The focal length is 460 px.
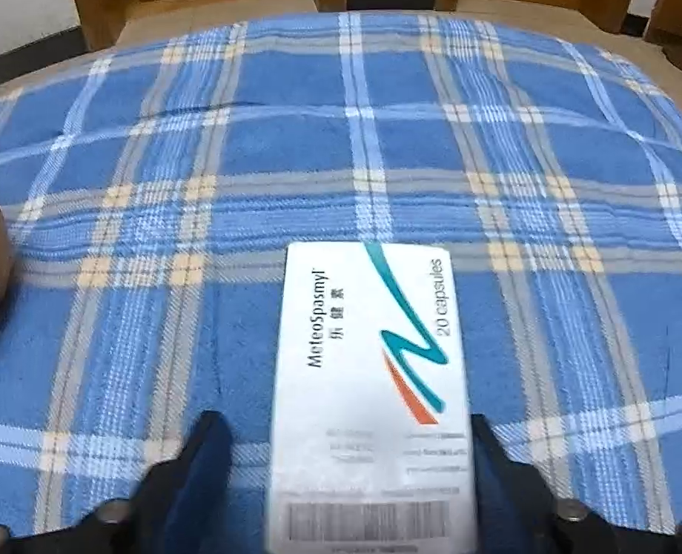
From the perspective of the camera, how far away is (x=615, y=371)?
0.132m

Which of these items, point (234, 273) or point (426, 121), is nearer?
point (234, 273)

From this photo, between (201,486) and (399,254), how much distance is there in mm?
83

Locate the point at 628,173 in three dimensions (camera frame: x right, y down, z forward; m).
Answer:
(0.141, -0.053, 0.189)

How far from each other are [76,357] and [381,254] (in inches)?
4.11

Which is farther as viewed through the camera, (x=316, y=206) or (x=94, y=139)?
(x=94, y=139)

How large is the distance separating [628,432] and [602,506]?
0.088 ft

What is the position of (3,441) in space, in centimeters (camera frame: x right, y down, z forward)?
(-11.1, 5.2, 11.2)

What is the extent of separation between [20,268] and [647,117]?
33.8 centimetres

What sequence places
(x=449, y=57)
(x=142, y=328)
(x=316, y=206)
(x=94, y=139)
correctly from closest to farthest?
(x=142, y=328)
(x=316, y=206)
(x=94, y=139)
(x=449, y=57)

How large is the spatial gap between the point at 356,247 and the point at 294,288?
0.074 ft

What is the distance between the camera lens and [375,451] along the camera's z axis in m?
0.101

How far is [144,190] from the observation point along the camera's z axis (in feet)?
0.567

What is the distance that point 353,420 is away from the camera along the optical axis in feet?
0.343

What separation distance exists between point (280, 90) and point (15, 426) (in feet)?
0.608

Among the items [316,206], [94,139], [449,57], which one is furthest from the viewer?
[449,57]

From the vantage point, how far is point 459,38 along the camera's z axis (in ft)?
0.787

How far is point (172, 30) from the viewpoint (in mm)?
1439

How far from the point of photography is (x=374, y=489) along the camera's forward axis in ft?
0.313

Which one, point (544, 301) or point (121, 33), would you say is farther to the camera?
point (121, 33)

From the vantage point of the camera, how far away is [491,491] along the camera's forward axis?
87 millimetres

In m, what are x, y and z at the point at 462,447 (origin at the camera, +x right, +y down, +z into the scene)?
(0.029, 0.041, 0.101)

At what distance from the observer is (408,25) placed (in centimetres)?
24.3
